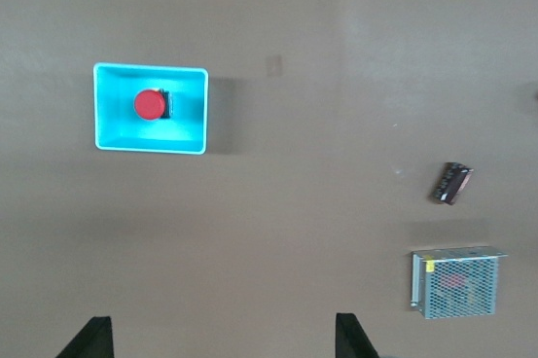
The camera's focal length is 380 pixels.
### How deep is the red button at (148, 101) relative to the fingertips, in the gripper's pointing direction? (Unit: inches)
roughly 12.8 inches

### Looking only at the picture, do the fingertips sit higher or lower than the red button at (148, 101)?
lower

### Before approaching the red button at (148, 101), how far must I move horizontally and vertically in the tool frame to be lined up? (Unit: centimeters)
left by 11.9 centimeters, then up by 13.5 centimeters

